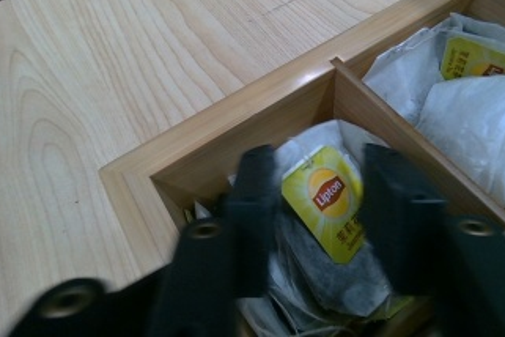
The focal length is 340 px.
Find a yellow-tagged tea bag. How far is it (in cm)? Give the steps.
Location: (323, 188)
Endpoints: (303, 161), (362, 238)
Span in pixels = sqrt((362 - 303)^2 + (238 - 161)^2) = 97 px
True span ≈ 2.6 cm
Depth = focal length * true span / span in pixels = 340 * 2.6 / 97 = 9.1 cm
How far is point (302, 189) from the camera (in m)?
0.094
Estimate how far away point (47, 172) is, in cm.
18.7
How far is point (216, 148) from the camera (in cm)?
10.3
